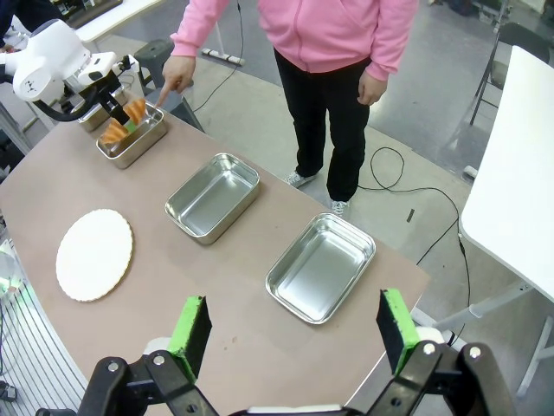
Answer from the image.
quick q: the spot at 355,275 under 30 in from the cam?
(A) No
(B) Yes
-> (B) Yes
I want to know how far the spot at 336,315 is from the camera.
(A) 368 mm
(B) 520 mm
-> (B) 520 mm
